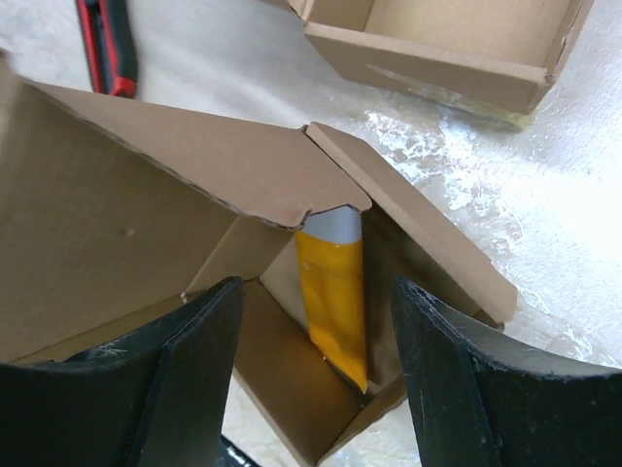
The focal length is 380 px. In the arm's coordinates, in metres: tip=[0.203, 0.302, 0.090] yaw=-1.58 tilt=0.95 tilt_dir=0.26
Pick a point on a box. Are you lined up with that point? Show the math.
Box: pixel (134, 203)
Going straight down, the gripper lands at: (340, 279)
Error right in the image ≈ -0.032 m
Error up in the image ≈ 0.027 m
Image right, in the arm's axes = (cos(yaw), sin(yaw)) = (cos(-1.58), sin(-1.58)) = (-0.009, -1.000)
Image up, in the arm's axes = (-sin(yaw), cos(yaw)) = (1.000, -0.009)
Move = error right * image right + error up * image up = -0.032 * (-0.009, -1.000) + 0.027 * (1.000, -0.009) = (0.027, 0.032) m
New position = tip + move = (0.203, 0.302) + (0.027, 0.032) = (0.230, 0.334) m
Length of the move = sqrt(0.027^2 + 0.032^2) = 0.042 m
Lined up (within 0.02 m)? 0.042 >= 0.02, so no
